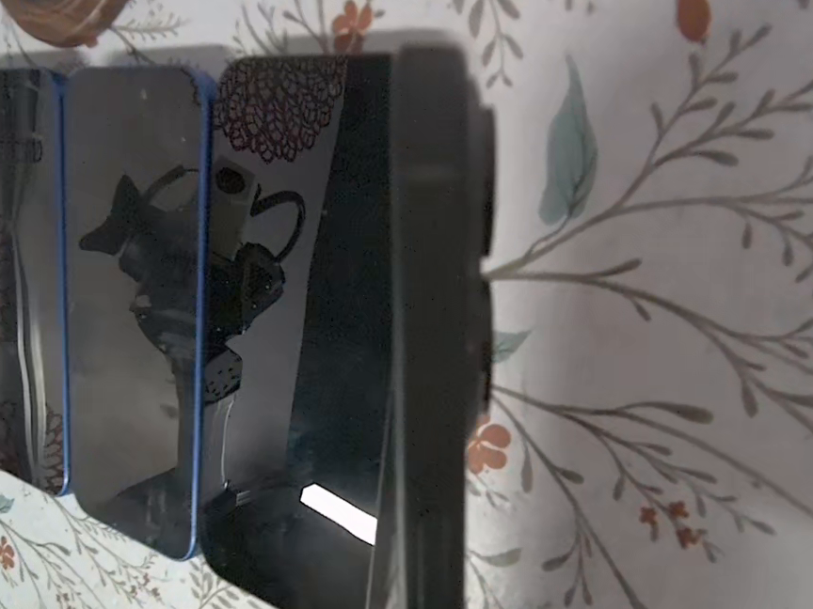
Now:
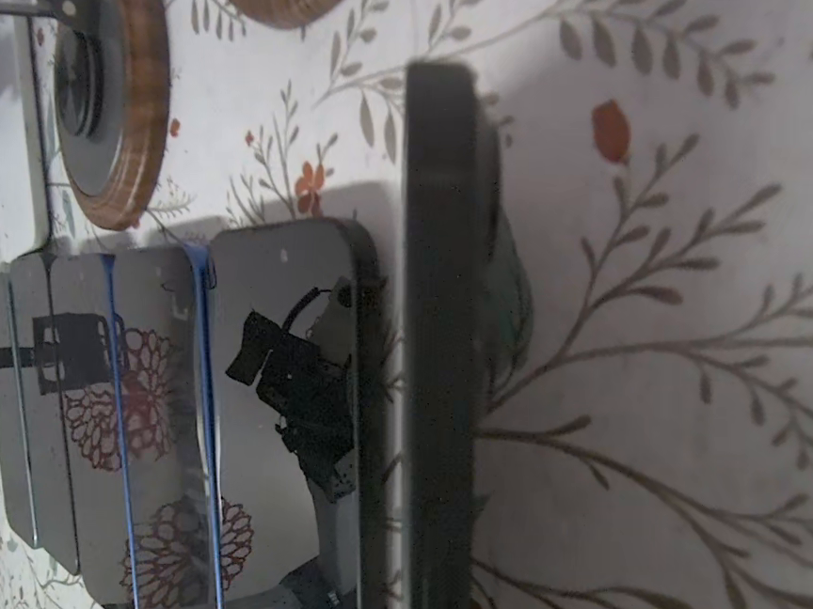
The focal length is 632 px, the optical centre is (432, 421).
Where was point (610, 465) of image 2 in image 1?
[653, 301]
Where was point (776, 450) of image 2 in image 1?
[798, 285]
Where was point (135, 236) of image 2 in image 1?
[87, 56]
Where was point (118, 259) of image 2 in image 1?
[70, 80]
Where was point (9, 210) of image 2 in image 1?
out of view
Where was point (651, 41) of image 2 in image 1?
out of view
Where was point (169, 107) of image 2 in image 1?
out of view
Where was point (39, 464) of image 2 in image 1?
out of view
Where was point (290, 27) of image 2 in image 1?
out of view
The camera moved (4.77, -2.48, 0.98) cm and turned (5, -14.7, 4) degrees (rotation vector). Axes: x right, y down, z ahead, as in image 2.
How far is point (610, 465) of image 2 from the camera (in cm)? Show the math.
Same point in image 1: (653, 301)
Lens distortion: small
Corrected for the turn = (653, 301) rotated by (-5, 14.7, -4) degrees = (844, 322)
Parallax in x = 844 - 610 = 234 px
Pixels from centre = 844 - 432 = 412 px
Depth = (focal length * move right - pixels from centre * move ahead) / parallax = (632 * 4.77 - 412 * 0.98) / 234 = (3014.64 - 403.76) / 234 = 2610.88 / 234 = 11.2 cm
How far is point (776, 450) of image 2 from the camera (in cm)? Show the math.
Same point in image 1: (798, 285)
Lens distortion: small, but non-square pixels can throw off triangulation
Depth: about 9.2 cm
